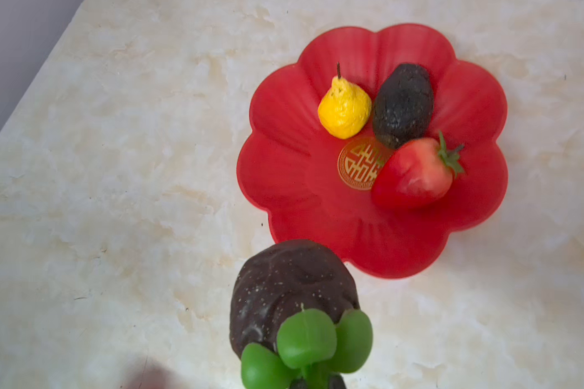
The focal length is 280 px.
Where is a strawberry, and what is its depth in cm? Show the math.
Position in the image: (415, 178)
Endpoints: (394, 153), (444, 195)
Span in the image = √((444 - 394)² + (195 - 153)²) = 65 px
Actual span ≈ 5.8 cm
Distance from the camera = focal length × actual span / span in the image = 280 × 5.8 / 65 = 25.0 cm
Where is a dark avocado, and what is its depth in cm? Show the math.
Position in the image: (404, 100)
Endpoints: (374, 100), (432, 112)
Span in the image = √((432 - 374)² + (112 - 100)²) = 59 px
Actual span ≈ 5.5 cm
Distance from the camera = focal length × actual span / span in the image = 280 × 5.5 / 59 = 26.1 cm
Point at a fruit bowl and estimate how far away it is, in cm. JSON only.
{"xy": [307, 174], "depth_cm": 32.0}
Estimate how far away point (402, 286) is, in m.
0.28
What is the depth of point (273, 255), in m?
0.12
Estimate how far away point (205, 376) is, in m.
0.29
